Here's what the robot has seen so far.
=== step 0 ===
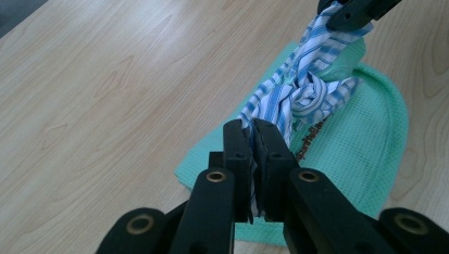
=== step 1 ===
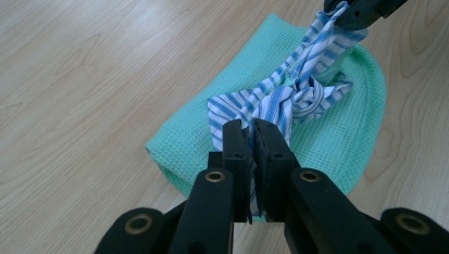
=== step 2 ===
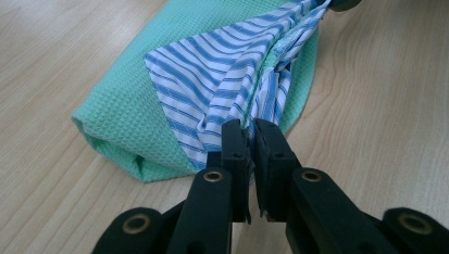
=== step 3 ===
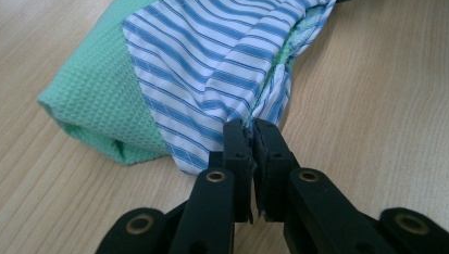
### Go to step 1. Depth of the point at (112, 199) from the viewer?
The distance between the lens and the point at (112, 199) is 16.8cm.

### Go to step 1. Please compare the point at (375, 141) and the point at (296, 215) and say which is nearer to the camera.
Looking at the point at (375, 141) and the point at (296, 215), what sits nearer the lens is the point at (296, 215).

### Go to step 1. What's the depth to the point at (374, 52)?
The depth of the point at (374, 52) is 20.6cm.

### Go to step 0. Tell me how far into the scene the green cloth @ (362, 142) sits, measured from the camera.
The distance from the camera to the green cloth @ (362, 142) comes out to 18.7cm.

